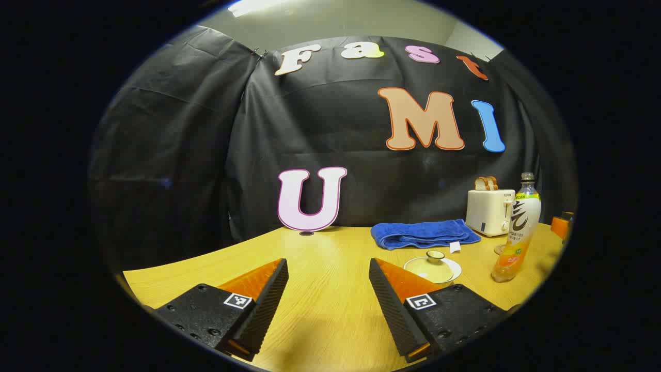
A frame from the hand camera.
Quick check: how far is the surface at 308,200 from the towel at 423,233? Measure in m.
0.485 m.
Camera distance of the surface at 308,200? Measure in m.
0.714 m.
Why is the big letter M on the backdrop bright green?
The letter M isn't green; it's a tan or peach color with a reddish edge.
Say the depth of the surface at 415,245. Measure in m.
0.384 m.
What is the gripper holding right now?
Nothing, it's empty
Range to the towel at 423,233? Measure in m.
0.417 m.
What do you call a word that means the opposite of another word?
An antonym
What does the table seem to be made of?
Light-colored wood
